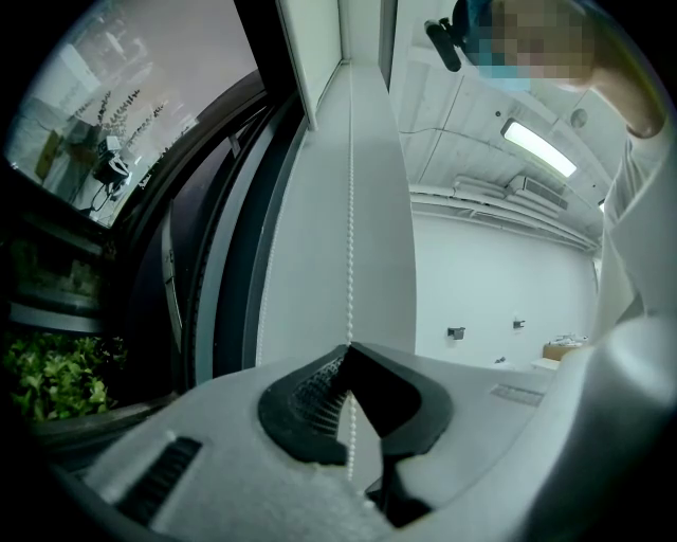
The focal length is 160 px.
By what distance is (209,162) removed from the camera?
0.922ft

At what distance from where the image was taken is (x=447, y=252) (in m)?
1.752

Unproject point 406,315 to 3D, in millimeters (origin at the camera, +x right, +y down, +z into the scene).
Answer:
(88, 62, 203)

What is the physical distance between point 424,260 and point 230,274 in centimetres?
192.5

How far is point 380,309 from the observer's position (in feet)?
0.683

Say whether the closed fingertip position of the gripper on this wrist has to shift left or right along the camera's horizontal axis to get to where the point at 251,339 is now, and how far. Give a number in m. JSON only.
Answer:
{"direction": "left", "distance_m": 0.132}

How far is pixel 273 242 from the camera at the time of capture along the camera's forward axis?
0.241 metres

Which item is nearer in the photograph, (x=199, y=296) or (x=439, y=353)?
(x=199, y=296)

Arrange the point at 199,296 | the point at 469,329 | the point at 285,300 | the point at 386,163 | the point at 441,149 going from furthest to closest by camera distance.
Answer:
1. the point at 469,329
2. the point at 441,149
3. the point at 386,163
4. the point at 285,300
5. the point at 199,296

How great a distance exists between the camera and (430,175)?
161.2 cm

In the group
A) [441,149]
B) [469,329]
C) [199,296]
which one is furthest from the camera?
[469,329]

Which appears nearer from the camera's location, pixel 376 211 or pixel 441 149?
pixel 376 211

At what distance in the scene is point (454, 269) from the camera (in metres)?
1.704

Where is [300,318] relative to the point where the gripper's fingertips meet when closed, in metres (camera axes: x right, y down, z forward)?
(-0.065, 0.013, 0.103)

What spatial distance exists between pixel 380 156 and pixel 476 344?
2.244 metres

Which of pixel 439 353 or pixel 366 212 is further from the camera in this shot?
pixel 439 353

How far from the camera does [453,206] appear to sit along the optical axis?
5.284ft

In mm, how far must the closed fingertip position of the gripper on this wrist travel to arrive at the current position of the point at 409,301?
131

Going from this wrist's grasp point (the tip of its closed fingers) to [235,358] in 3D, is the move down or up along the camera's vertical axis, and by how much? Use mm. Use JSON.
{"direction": "down", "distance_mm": 64}

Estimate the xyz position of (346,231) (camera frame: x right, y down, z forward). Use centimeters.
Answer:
(0.7, -6.0, 24.1)

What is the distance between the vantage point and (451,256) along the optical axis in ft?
5.705

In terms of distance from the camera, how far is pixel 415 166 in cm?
155.3

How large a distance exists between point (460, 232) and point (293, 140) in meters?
2.268

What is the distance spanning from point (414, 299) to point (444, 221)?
7.072 ft

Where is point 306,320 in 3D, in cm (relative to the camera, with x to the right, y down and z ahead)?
(-4.9, 6.9, 21.2)

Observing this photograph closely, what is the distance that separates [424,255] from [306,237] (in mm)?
1845

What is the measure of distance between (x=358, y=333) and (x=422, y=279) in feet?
5.754
